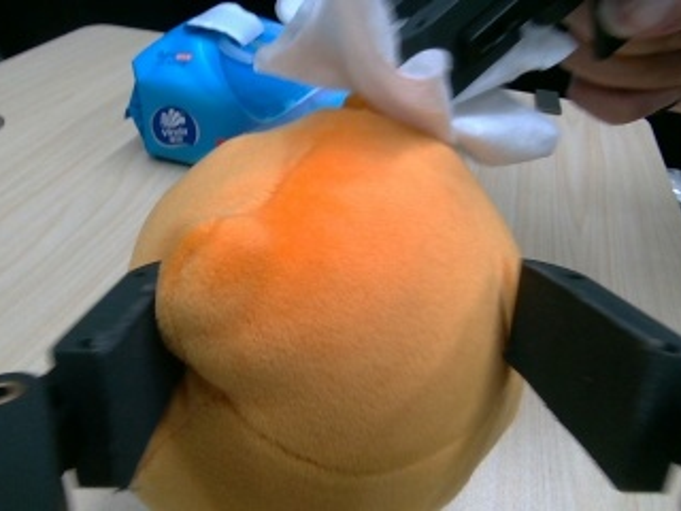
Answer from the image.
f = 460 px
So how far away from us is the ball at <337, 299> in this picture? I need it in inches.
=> It's 2.6 in away.
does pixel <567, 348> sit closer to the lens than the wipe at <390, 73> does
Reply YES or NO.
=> YES
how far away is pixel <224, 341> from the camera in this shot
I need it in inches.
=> Approximately 2.6 in.
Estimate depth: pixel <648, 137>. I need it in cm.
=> The camera is 39.8 cm from pixel <648, 137>.
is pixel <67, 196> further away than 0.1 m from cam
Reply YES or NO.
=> YES
